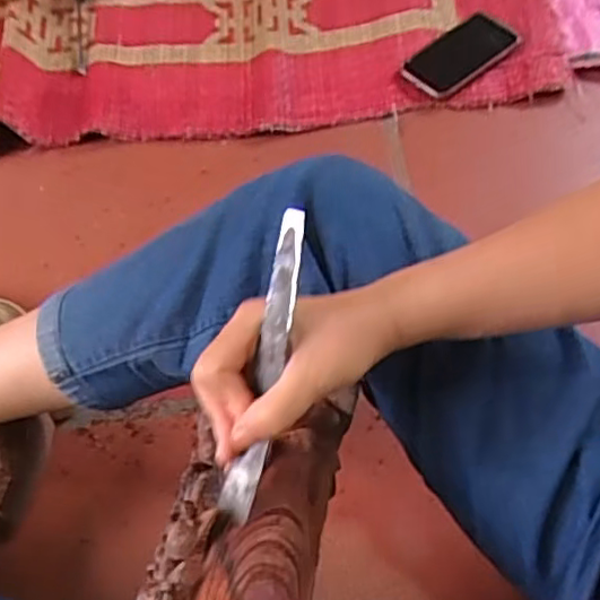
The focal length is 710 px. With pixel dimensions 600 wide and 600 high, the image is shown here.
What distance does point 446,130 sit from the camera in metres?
0.88

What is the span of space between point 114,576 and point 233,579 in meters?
0.30

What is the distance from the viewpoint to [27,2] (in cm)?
88.8

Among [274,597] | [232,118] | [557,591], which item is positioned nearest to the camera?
[274,597]

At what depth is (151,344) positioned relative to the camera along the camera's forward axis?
46.9 cm

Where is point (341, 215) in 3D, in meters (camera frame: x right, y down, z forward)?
(0.027, -0.055, 0.476)

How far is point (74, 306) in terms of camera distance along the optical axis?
1.609 feet

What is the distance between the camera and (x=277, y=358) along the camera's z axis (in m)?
0.37

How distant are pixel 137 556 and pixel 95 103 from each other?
51.7 cm

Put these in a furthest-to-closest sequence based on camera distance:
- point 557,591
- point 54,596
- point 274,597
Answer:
point 54,596, point 557,591, point 274,597

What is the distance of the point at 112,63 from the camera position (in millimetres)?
896

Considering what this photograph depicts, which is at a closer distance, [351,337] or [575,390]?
[351,337]

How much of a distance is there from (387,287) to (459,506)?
18.1 cm

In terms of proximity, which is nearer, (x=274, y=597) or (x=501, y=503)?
(x=274, y=597)

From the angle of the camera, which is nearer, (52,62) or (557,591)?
(557,591)

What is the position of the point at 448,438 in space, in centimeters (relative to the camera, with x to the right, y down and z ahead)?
(9.9, 9.3, 47.4)

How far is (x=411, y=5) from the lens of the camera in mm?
957

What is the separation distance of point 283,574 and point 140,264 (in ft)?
0.76

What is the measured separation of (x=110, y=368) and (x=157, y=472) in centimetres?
19.3

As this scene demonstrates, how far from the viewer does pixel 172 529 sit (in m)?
0.39

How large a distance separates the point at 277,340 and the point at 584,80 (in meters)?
0.69

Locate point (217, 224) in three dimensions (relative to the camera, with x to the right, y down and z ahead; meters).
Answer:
(-0.057, -0.051, 0.493)

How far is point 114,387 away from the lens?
493mm
